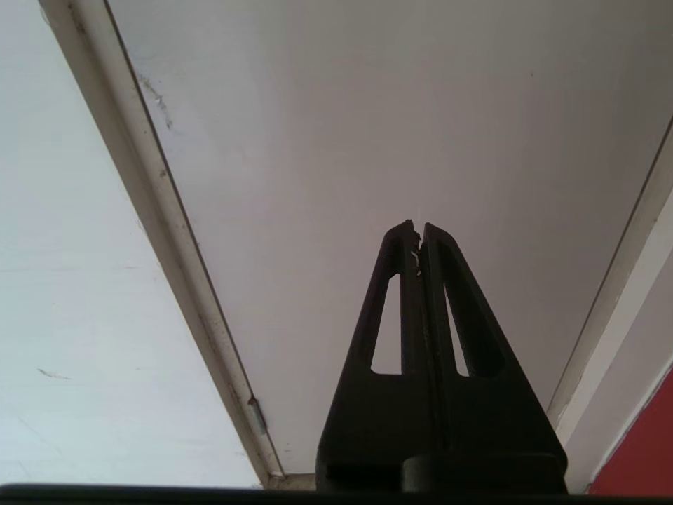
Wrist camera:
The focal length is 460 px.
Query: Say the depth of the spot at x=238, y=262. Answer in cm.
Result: approximately 57.1 cm
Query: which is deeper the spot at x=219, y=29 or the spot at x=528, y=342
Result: the spot at x=528, y=342
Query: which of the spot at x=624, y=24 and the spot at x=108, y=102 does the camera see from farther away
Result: the spot at x=108, y=102
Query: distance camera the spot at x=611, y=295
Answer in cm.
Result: approximately 57.5 cm
